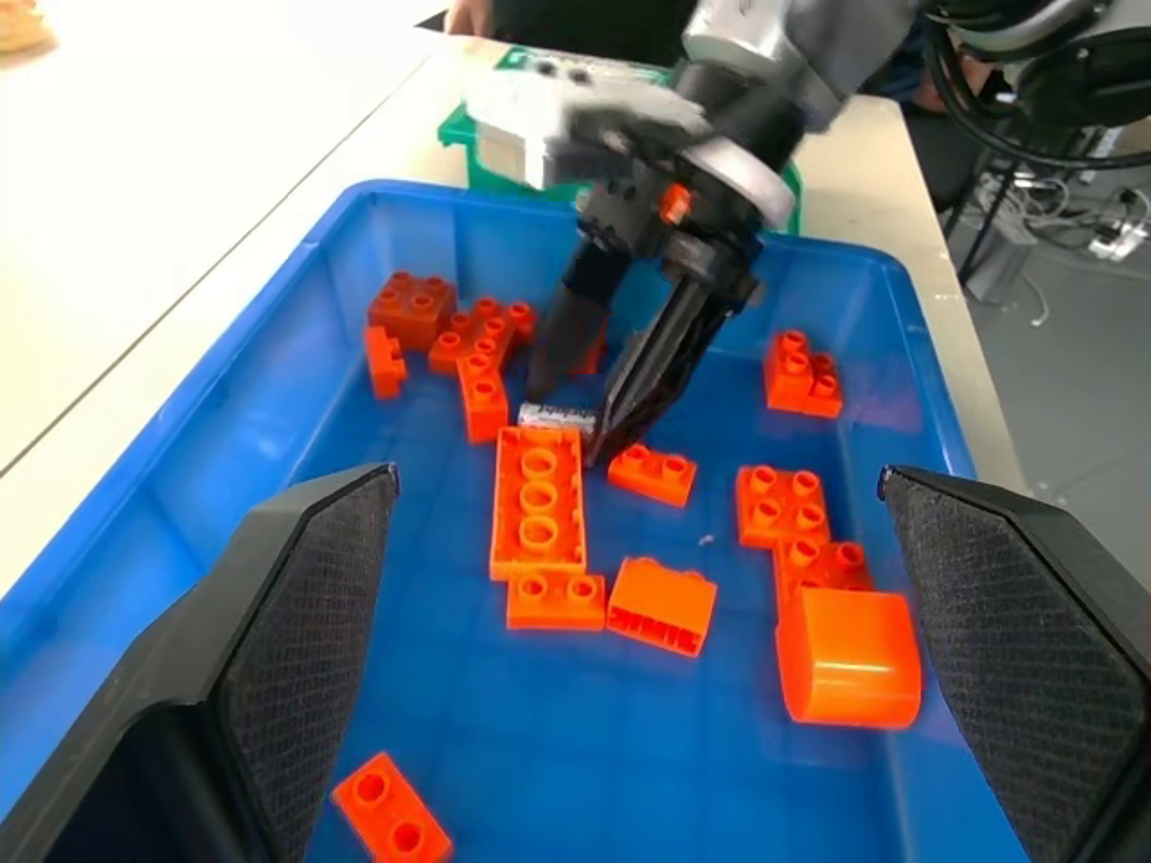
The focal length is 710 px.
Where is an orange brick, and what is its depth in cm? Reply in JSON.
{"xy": [660, 477], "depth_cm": 26.1}
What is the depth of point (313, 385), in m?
0.273
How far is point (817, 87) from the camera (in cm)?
23.6
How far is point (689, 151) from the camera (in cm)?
21.5
